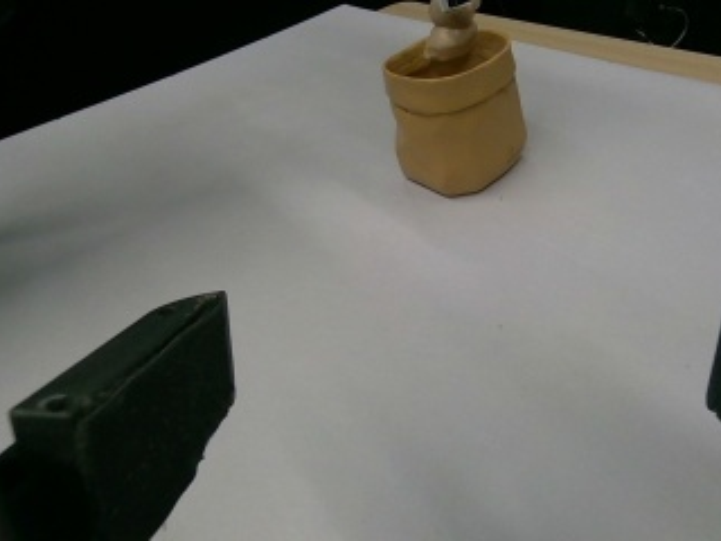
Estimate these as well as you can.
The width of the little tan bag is 73 millimetres.
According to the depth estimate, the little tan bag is 262 millimetres from the camera.
